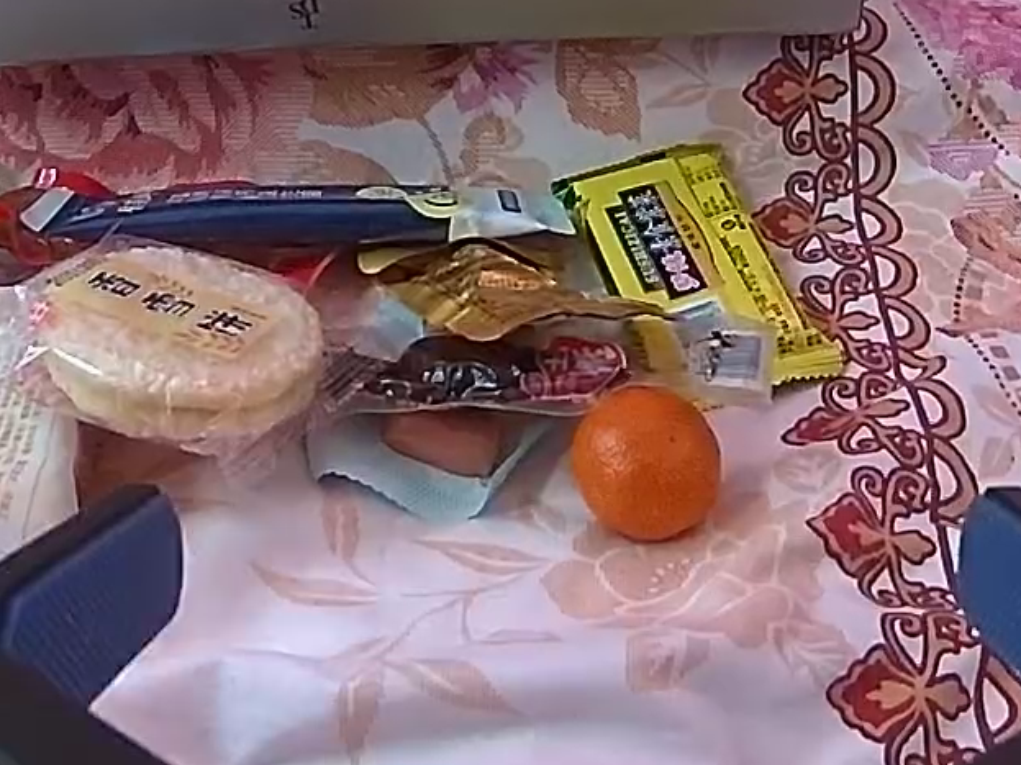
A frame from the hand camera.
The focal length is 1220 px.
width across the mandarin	3.4 centimetres
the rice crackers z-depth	26.9 centimetres
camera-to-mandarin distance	27.4 centimetres
